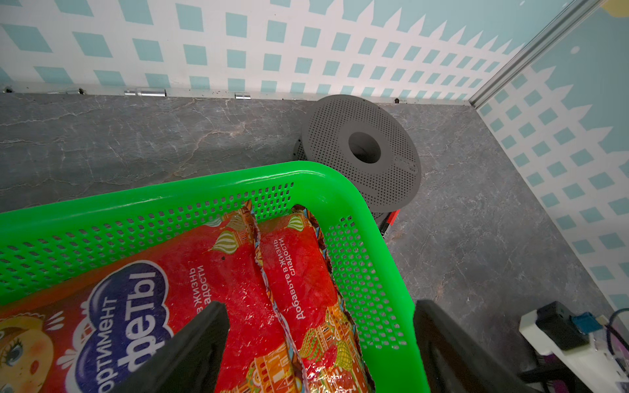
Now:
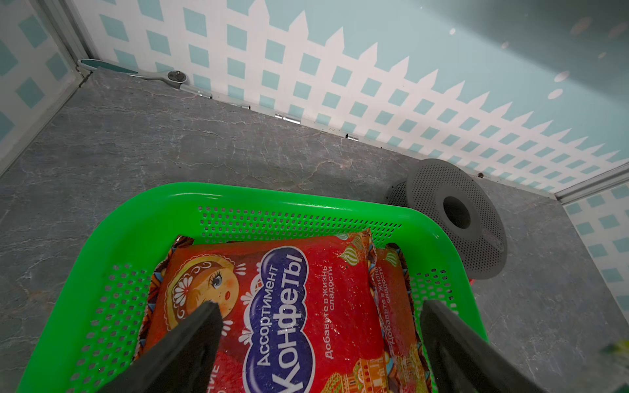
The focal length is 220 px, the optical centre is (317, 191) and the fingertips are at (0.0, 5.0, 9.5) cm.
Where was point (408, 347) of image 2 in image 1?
[323, 312]
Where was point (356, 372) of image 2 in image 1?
[250, 376]
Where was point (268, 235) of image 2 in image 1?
[109, 257]
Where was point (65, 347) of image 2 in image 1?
out of view
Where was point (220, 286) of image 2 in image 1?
[20, 359]
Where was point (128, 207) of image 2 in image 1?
out of view
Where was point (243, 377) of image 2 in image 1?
out of view
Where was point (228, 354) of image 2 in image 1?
out of view
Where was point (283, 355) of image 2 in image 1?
out of view
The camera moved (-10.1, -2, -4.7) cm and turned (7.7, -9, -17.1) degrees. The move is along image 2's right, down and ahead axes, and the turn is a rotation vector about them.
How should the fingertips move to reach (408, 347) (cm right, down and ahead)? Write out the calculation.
In image 1: (323, 312)
Lens distortion: small
With the camera's turn undone = (323, 312) rotated by (-7.7, 9, 17.1) degrees = (315, 355)
Parallax in x = 315 - 408 = -93 px
Pixels from centre = 315 - 317 = -2 px
Depth = (focal length · move right - pixels from centre · move ahead) / parallax = (220 · (-10.1) - (-2) · (-4.7)) / (-93) = (-2222 - 9.4) / (-93) = -2231.4 / (-93) = 24.0 cm
Right of the camera ≈ 9.9 cm
Down from the camera ≈ 16.0 cm
From the fingertips = (right, down, depth) - fingertips = (9.9, 16.0, 24.0) - (0.0, 5.0, 9.5) = (9.9, 11.0, 14.5) cm
If I closed now, would that point be between the fingertips? no
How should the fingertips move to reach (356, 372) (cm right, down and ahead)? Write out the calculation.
In image 1: (250, 376)
Lens distortion: small
With the camera's turn undone = (250, 376) rotated by (-7.7, 9, 17.1) degrees = (222, 393)
Parallax in x = 222 - 356 = -134 px
Pixels from centre = 222 - 317 = -95 px
Depth = (focal length · move right - pixels from centre · move ahead) / parallax = (220 · (-10.1) - (-95) · (-4.7)) / (-134) = (-2222 - 446.5) / (-134) = -2668.5 / (-134) = 19.9 cm
Right of the camera ≈ 3.5 cm
Down from the camera ≈ 15.4 cm
From the fingertips = (right, down, depth) - fingertips = (3.5, 15.4, 19.9) - (0.0, 5.0, 9.5) = (3.5, 10.4, 10.4) cm
If I closed now, would that point be between the fingertips? no
